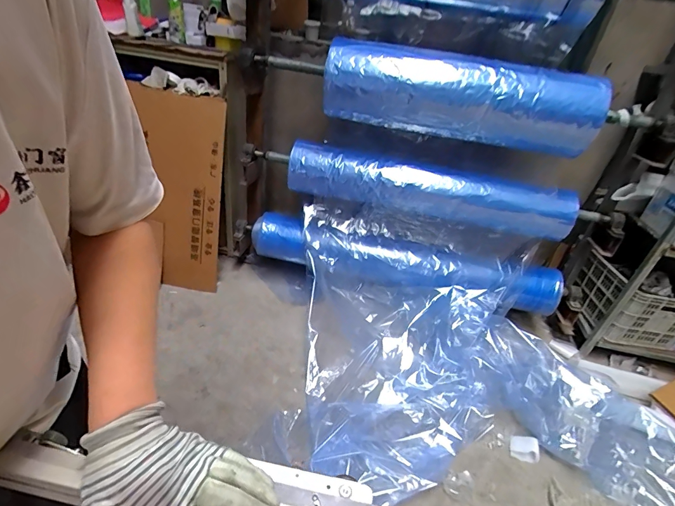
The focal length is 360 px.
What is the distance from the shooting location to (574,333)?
1.874 meters

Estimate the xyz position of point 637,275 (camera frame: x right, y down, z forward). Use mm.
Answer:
(1299, 97, 1569)

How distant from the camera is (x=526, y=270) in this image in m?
1.811

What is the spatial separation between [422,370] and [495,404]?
0.992ft

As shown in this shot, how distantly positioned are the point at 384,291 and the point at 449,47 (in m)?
1.121

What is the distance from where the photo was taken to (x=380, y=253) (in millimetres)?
1785

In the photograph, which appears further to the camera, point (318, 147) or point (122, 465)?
point (318, 147)

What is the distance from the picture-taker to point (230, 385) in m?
1.422

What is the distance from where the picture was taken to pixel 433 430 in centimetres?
134.4

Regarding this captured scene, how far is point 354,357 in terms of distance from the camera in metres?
1.609

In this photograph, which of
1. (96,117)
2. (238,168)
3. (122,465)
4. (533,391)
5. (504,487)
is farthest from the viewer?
(238,168)

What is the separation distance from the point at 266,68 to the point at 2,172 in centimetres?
153.4

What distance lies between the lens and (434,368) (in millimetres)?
1550

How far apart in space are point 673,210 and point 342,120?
144.9cm

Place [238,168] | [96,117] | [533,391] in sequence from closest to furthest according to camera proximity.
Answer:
[96,117]
[533,391]
[238,168]

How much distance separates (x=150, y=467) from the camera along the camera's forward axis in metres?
0.287

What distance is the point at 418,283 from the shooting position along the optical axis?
175.0 centimetres

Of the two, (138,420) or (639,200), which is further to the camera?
(639,200)

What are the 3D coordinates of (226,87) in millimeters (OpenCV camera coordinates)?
(-486, -728, 1594)

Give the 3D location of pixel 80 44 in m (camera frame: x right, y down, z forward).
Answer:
(-0.159, -0.129, 0.225)

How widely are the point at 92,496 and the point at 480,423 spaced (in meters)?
1.388

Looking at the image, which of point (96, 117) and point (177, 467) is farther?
point (177, 467)

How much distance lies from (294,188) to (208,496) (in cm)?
145.1
